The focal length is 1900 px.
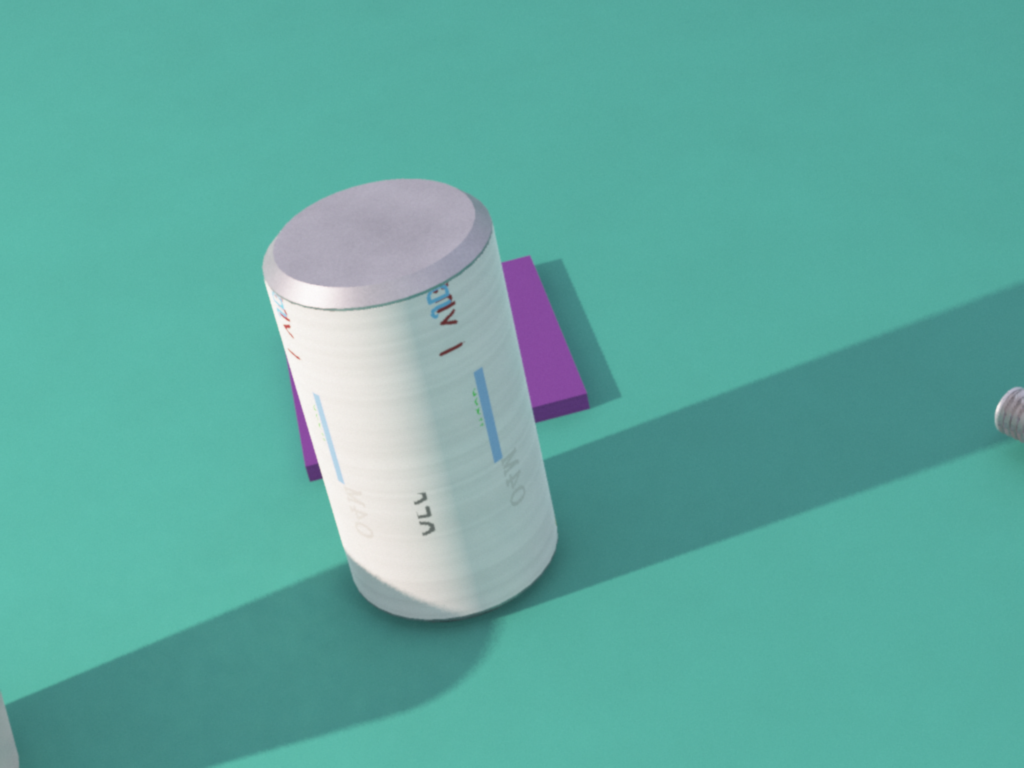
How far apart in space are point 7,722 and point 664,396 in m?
0.24

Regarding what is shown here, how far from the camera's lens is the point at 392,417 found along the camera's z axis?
529 mm

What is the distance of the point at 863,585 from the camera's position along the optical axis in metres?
0.56

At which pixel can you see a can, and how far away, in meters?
(415, 396), 0.526 meters

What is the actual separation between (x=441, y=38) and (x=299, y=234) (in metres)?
0.41

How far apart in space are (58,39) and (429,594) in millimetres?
558

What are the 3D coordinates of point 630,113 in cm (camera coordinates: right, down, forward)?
(5.2, -11.8, 83.0)

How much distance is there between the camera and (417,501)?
1.792 ft

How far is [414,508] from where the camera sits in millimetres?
548

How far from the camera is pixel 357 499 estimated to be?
554mm

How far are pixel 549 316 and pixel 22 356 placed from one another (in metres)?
0.22

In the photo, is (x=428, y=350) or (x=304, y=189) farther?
(x=304, y=189)

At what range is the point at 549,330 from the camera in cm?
68.8

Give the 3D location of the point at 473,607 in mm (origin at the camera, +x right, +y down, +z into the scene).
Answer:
(-12, 67, 570)

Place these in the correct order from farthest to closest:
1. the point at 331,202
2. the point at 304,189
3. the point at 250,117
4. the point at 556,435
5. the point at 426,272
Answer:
the point at 250,117, the point at 304,189, the point at 556,435, the point at 331,202, the point at 426,272

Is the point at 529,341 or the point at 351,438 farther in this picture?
the point at 529,341

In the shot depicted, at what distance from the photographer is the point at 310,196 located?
819 millimetres

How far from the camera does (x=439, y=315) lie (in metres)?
0.52
